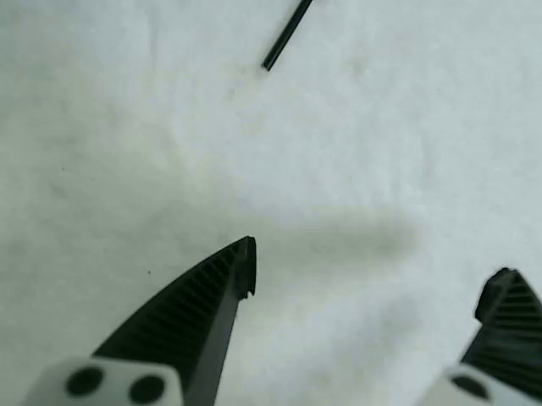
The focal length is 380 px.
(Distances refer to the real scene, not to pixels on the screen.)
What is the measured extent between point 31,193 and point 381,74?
0.139 metres

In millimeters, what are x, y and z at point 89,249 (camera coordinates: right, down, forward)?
(-67, 19, 147)

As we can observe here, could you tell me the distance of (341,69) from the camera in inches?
5.69

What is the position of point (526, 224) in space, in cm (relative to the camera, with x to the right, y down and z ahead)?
(9.8, 1.0, 14.5)

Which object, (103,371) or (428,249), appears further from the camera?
(428,249)

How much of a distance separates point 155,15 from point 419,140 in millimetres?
110

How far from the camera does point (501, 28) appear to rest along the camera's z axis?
144mm

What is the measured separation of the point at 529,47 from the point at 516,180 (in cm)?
5.0

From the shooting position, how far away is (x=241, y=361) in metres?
0.147

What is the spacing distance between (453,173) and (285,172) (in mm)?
63

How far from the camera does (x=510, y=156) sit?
14.5cm

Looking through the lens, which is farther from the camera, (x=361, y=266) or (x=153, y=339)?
(x=361, y=266)

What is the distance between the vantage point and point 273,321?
5.78 inches

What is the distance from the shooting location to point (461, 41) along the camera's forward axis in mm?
144

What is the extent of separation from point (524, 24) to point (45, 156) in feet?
0.615

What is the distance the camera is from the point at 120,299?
14.7 centimetres

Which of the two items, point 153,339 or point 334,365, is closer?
point 153,339

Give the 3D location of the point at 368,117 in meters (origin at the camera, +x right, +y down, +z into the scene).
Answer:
(0.039, -0.030, 0.145)

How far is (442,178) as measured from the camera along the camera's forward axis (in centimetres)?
14.5

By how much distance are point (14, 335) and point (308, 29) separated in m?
0.162

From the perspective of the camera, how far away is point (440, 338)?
0.481 ft
